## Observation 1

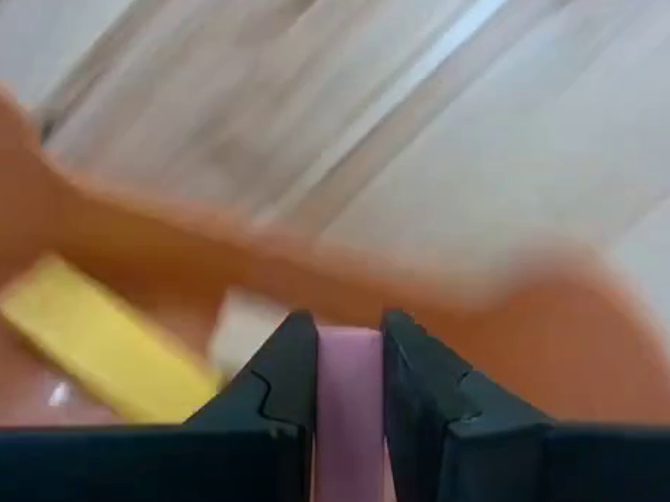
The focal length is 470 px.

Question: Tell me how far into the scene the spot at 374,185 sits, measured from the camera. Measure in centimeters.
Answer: Around 17.4 centimetres

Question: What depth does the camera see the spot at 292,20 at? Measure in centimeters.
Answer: Around 16.2 centimetres

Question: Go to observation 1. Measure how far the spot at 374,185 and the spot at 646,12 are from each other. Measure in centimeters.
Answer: Around 10.8 centimetres

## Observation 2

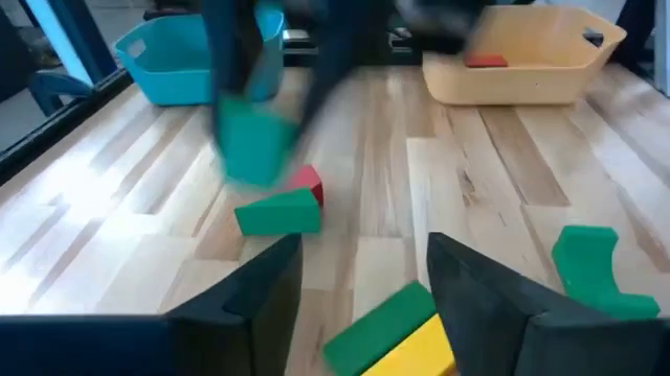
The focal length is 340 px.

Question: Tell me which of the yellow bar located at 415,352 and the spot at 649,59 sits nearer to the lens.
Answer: The yellow bar located at 415,352

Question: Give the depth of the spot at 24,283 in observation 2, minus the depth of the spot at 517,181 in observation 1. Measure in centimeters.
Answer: 7.5 centimetres

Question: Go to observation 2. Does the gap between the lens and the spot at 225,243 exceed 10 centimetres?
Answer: Yes

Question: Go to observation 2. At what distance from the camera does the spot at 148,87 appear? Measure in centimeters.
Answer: Around 43.3 centimetres

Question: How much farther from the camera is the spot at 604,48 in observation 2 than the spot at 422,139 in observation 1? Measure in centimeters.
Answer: 17.8 centimetres

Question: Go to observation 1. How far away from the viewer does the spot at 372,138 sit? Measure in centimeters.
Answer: Around 17.1 centimetres

